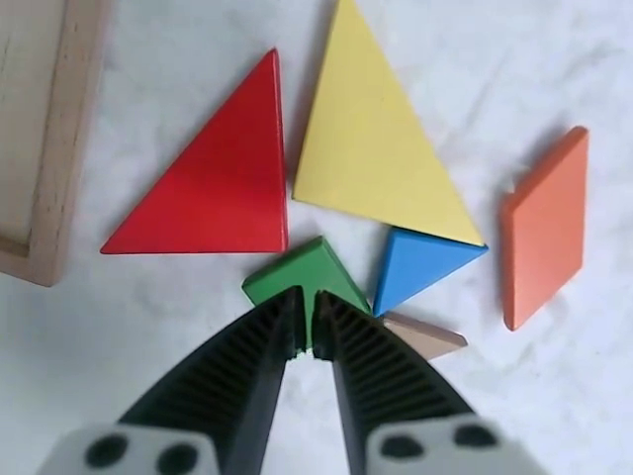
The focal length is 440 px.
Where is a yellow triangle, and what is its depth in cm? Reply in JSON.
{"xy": [370, 165], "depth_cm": 14.7}
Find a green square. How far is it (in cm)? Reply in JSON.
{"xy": [313, 267], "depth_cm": 15.9}
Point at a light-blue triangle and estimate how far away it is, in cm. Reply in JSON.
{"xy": [418, 259], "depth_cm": 15.8}
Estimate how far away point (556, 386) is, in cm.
18.5
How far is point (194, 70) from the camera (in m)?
0.147
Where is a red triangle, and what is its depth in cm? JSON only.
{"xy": [219, 200], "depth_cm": 15.2}
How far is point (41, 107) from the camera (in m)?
0.150
